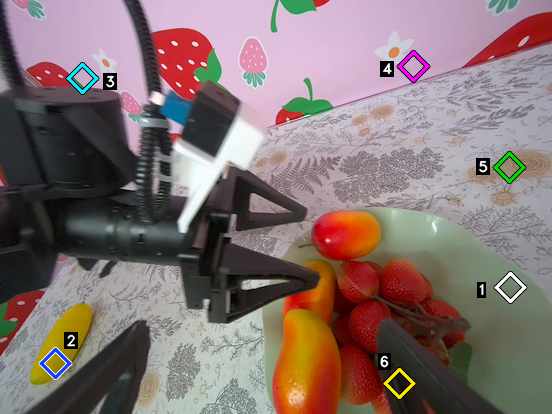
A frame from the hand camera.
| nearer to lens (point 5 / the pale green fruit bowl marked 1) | pale green fruit bowl marked 1 |
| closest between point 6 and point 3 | point 6 |
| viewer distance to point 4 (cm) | 47.1 |
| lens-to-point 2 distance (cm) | 37.8 |
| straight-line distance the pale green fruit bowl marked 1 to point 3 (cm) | 92.8 |
